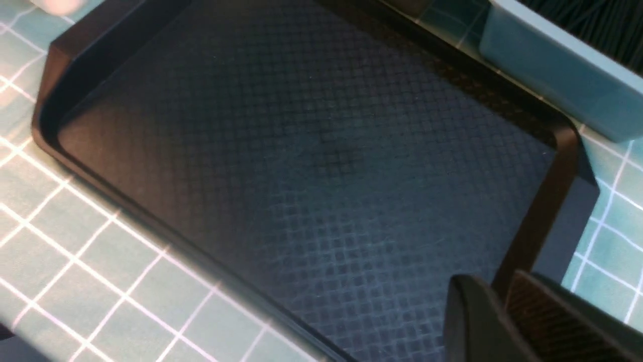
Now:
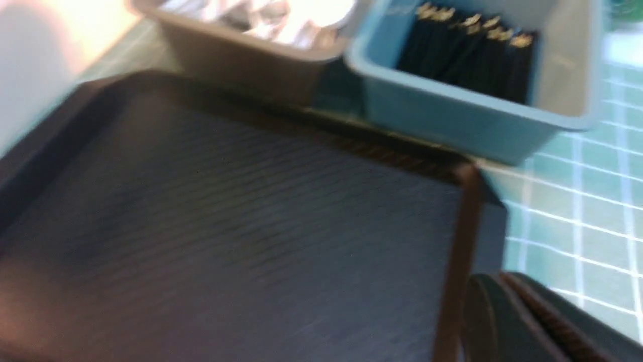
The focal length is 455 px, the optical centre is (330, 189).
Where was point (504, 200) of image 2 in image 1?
[596, 177]
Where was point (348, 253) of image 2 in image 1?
[425, 188]
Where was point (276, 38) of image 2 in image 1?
out of view
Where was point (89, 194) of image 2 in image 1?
[185, 58]
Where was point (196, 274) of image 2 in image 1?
[277, 169]
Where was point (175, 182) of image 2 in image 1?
[269, 68]
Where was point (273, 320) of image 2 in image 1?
[342, 233]
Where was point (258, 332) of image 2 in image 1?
[326, 240]
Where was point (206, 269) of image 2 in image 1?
[287, 167]
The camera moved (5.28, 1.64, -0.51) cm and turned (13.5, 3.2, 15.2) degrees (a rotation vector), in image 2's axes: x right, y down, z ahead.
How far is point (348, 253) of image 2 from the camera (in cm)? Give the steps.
Same point in image 1: (425, 188)
Lens distortion: small
Corrected for the turn = (425, 188) rotated by (-13.5, -3.2, -15.2) degrees = (411, 273)
Parallax in x = 411 - 348 = 63 px
Pixels from centre = 411 - 330 = 81 px
Depth = (focal length * move right - pixels from centre * move ahead) / parallax = (455 * 5.28 - 81 * (-0.51)) / 63 = (2402.4 - (-41.31)) / 63 = 2443.71 / 63 = 38.8 cm
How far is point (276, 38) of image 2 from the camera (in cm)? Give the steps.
Same point in image 1: out of view, so can't triangulate
Depth by eye: about 44.5 cm
